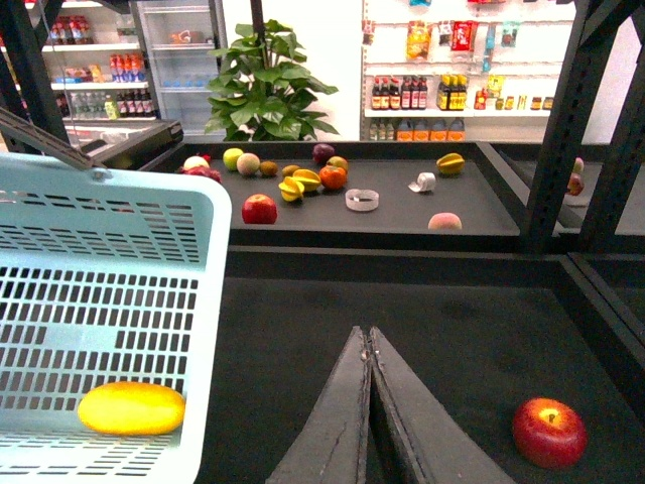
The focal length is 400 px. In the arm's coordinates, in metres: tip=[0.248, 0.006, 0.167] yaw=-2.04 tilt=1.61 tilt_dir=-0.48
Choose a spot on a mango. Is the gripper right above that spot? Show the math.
Mango: pixel (130, 409)
Spot straight below the gripper: below the image
Gap right in the image ~ -0.225 m
Gap up in the image ~ 0.222 m
Image right, in the arm's axes = (cos(yaw), sin(yaw)) = (cos(-2.04), sin(-2.04)) = (-0.452, -0.892)
Image up, in the arm's axes = (-sin(yaw), cos(yaw)) = (0.892, -0.452)
Move = gap right * image right + gap up * image up = -0.225 * (-0.452, -0.892) + 0.222 * (0.892, -0.452) = (0.300, 0.100) m
Goal = tip + move = (0.248, 0.006) + (0.300, 0.100) = (0.548, 0.106) m
Distance to move = sqrt(0.300**2 + 0.100**2) = 0.316 m
Lined up (within 0.02 m)? 0.316 >= 0.02, so no
